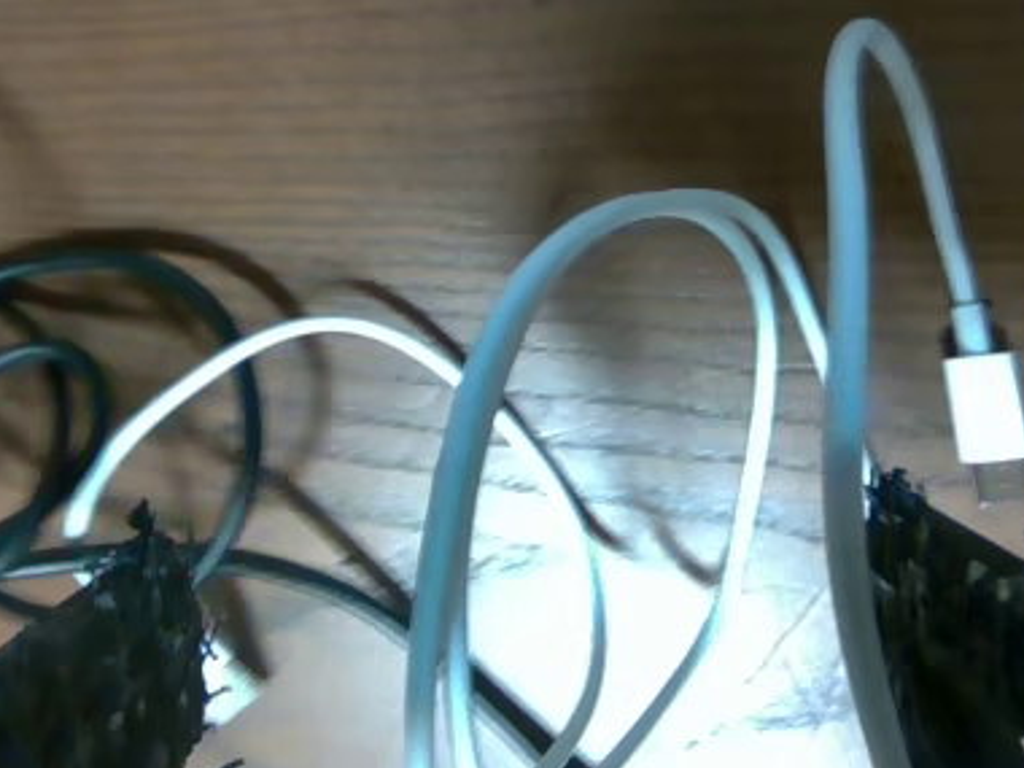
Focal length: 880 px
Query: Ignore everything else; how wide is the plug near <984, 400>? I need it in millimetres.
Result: around 11 mm
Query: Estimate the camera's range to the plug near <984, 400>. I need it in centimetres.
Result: around 14.2 cm
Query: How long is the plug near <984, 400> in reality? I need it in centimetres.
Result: around 3.3 cm
